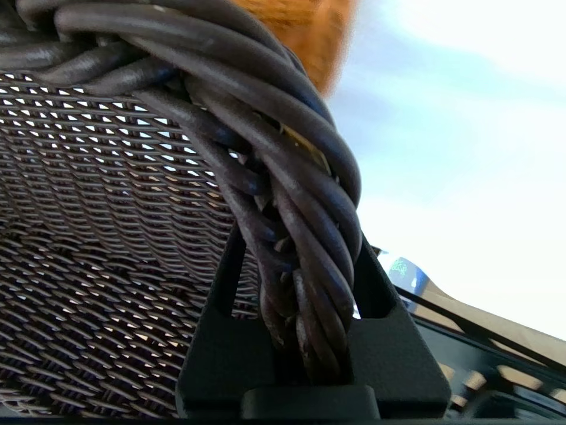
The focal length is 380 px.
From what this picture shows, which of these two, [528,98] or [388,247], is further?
[388,247]

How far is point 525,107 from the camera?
0.293 metres

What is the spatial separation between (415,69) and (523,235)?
167 millimetres

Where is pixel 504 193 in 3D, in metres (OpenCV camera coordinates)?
(0.181, -0.015, 0.326)

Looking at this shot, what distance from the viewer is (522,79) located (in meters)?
0.285

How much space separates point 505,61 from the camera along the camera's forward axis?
284 mm

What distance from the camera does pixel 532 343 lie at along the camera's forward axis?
380 millimetres

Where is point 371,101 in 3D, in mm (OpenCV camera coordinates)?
(74, -93, 328)

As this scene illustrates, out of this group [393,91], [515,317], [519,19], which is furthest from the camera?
[515,317]

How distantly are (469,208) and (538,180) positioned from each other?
5.3 centimetres

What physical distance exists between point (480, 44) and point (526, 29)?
2.7 cm

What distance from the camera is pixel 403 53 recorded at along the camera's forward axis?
30.3cm

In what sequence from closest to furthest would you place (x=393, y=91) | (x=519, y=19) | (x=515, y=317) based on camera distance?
(x=519, y=19), (x=393, y=91), (x=515, y=317)

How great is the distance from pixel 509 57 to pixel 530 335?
0.844 feet

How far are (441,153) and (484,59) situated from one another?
75 millimetres

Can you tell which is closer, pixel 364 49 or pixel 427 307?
pixel 364 49

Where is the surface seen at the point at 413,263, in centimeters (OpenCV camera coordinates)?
(12.8, 5.0, 38.6)

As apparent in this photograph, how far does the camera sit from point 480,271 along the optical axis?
0.365 m

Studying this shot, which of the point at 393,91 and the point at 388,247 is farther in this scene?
the point at 388,247

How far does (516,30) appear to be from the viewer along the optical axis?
27.4cm

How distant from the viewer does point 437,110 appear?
314 mm

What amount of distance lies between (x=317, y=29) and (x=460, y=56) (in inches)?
4.49

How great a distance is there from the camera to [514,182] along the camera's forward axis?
12.57 inches
